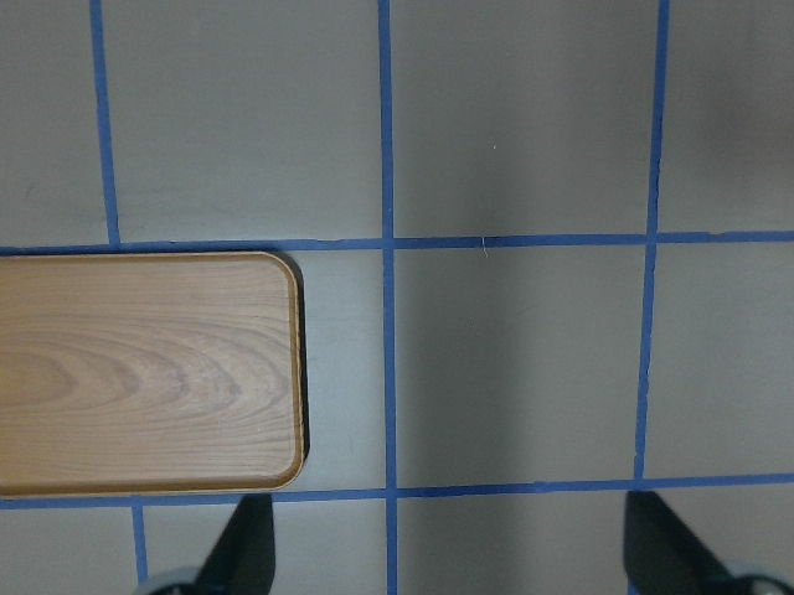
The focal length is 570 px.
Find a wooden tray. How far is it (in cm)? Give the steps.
Position in the image: (135, 372)
Endpoints: (149, 255), (153, 492)
Span in the image = sqrt((153 - 149)**2 + (492 - 255)**2) = 237 px
True span ~ 22.5 cm
Depth = focal length * true span / span in the image = 570 * 22.5 / 237 = 54.1 cm
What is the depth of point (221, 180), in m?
0.507
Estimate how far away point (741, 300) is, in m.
0.543
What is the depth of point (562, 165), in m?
0.518
